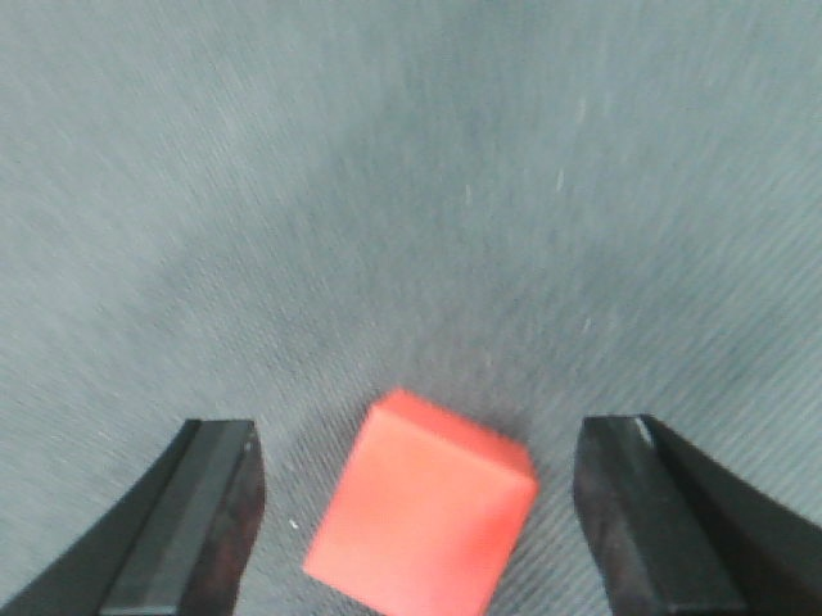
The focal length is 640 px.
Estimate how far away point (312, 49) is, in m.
0.154
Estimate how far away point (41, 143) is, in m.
0.160
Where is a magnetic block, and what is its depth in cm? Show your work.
Location: (432, 501)
Edges: (340, 478), (511, 553)
Span in pixels = √((511 - 340)² + (553 - 478)²) = 187 px
Real span ≈ 3.5 cm
Distance = focal length · real span / span in pixels = 640 · 3.5 / 187 = 12.0 cm
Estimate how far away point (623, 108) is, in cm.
14.7
